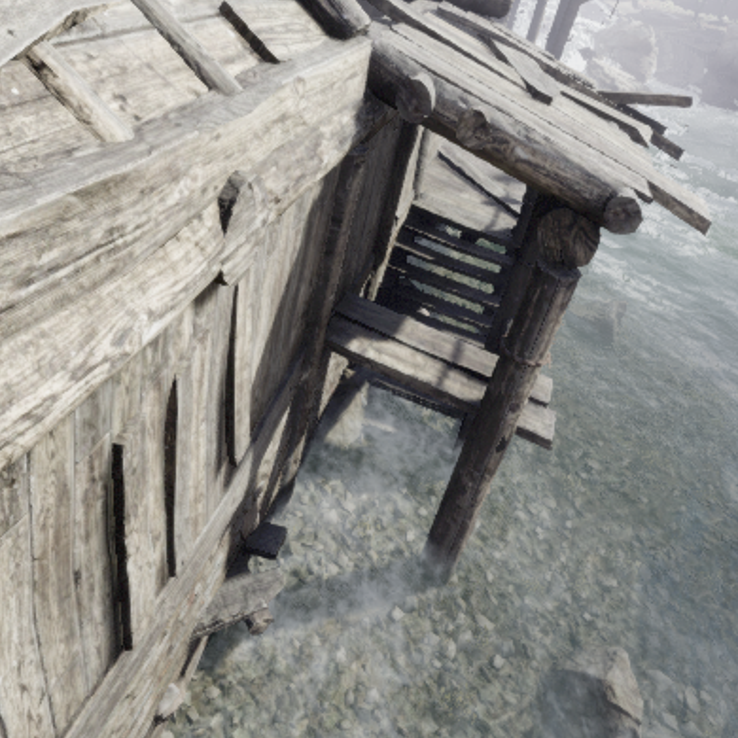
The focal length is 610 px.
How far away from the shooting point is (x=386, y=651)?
7.00m

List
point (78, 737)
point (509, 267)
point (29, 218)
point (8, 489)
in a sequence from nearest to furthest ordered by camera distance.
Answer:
point (29, 218)
point (8, 489)
point (78, 737)
point (509, 267)

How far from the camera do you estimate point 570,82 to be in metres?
6.65

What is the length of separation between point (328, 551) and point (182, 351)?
5.05 metres

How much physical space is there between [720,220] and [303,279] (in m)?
21.4

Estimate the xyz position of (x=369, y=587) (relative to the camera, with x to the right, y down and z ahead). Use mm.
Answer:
(16, 2558, 7480)

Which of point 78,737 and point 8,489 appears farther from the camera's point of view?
point 78,737

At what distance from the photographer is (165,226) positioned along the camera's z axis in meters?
2.46

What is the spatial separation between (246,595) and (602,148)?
5149 mm

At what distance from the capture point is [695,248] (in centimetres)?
1883

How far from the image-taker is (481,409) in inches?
247

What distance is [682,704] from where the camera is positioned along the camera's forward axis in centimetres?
749

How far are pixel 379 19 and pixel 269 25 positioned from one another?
2528mm

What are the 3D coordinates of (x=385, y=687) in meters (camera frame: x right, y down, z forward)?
(0.18, 3.33, 6.75)

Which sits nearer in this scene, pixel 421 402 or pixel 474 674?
pixel 474 674

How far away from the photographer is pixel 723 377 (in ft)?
43.9

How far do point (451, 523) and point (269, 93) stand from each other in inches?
213

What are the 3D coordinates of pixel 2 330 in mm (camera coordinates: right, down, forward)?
(-1072, -121, 1788)

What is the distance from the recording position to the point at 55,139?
2057mm

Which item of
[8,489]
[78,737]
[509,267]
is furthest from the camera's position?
[509,267]

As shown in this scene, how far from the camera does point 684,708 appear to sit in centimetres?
749

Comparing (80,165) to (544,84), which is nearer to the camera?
(80,165)

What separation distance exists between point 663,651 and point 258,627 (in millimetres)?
5467
